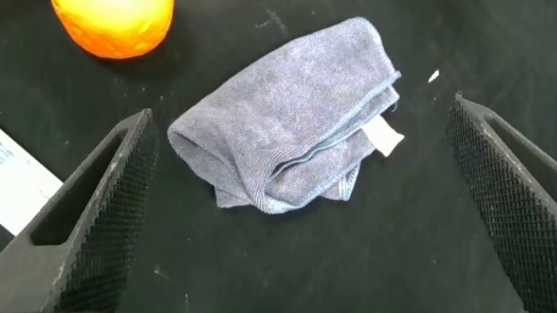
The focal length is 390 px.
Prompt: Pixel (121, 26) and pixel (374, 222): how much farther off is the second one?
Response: Approx. 92 millimeters.

